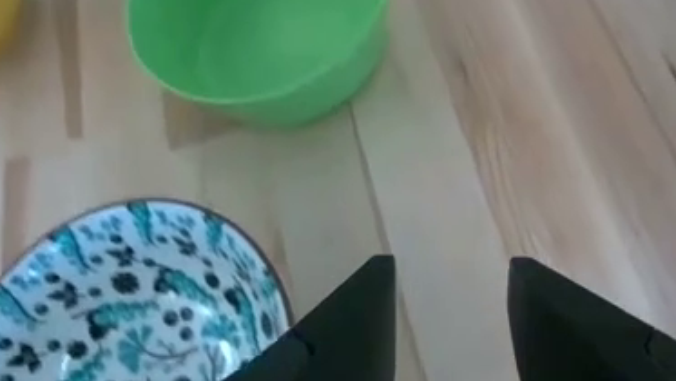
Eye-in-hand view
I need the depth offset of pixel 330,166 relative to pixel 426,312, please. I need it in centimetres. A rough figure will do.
4 centimetres

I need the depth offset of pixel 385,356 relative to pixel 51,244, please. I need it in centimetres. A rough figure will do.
-13 centimetres

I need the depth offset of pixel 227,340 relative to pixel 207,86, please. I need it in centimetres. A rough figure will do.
-6 centimetres

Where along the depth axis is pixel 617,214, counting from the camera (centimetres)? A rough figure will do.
22 centimetres

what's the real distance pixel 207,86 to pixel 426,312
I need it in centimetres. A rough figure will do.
15 centimetres

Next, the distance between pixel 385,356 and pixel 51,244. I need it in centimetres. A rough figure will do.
17 centimetres

